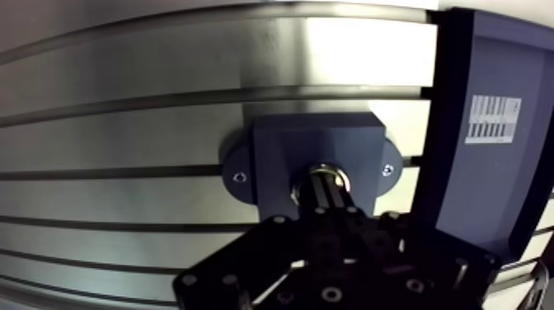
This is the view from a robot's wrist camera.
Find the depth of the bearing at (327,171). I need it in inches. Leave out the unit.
6.9
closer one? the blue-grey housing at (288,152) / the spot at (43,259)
blue-grey housing at (288,152)
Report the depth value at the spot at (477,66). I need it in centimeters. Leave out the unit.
16.7
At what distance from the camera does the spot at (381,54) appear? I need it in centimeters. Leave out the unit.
17.3
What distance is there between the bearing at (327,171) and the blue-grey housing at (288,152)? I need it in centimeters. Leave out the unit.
2.4
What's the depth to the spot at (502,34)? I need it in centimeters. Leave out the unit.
13.4
